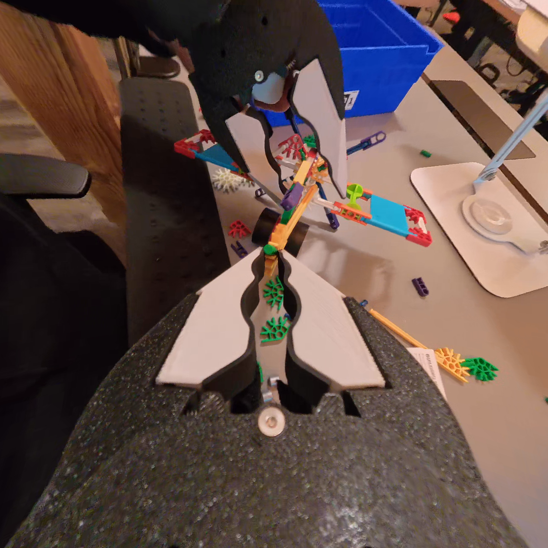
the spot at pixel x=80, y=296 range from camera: 20.0 cm
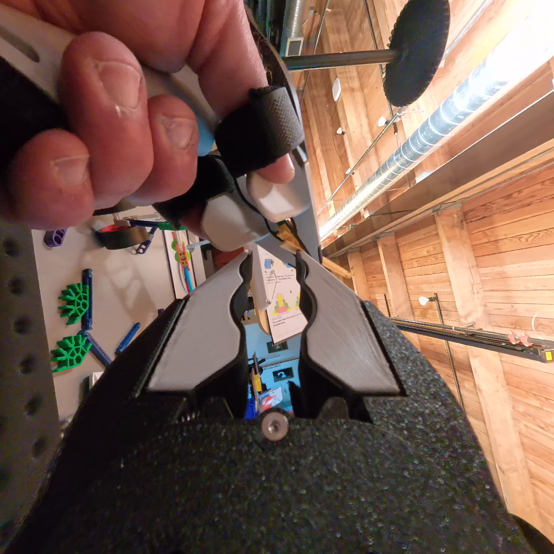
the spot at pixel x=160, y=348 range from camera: 7.3 cm
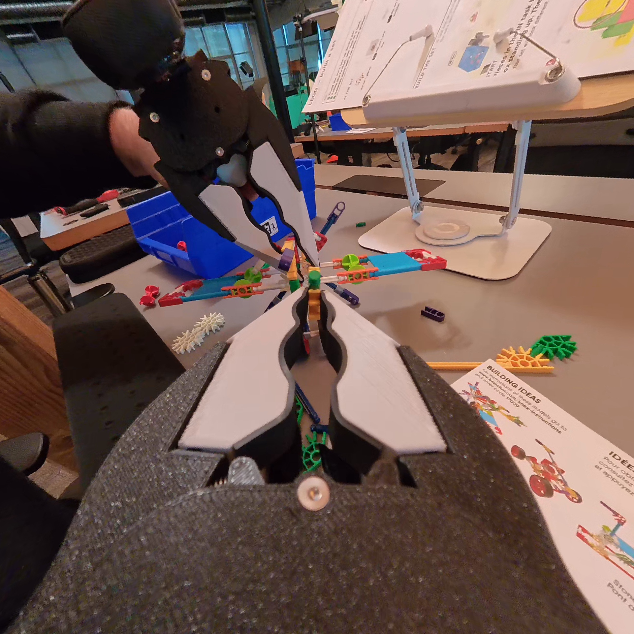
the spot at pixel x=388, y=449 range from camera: 6.3 cm
